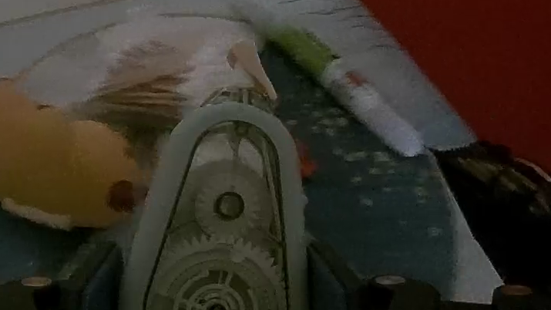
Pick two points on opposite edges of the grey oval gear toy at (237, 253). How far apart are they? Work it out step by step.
True size ~ 4.5 cm
Endpoints: (125, 253), (306, 253)
Apparent size = 306 - 125 = 181 px
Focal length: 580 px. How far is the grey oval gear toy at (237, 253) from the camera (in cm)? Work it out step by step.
Distance = focal length * true size / apparent size = 580 * 4.5 / 181 = 14.4 cm
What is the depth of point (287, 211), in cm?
14.4
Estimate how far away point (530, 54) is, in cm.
27.6
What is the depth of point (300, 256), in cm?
13.8
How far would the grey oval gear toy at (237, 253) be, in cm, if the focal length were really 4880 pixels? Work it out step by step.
Distance = focal length * true size / apparent size = 4880 * 4.5 / 181 = 121.3 cm
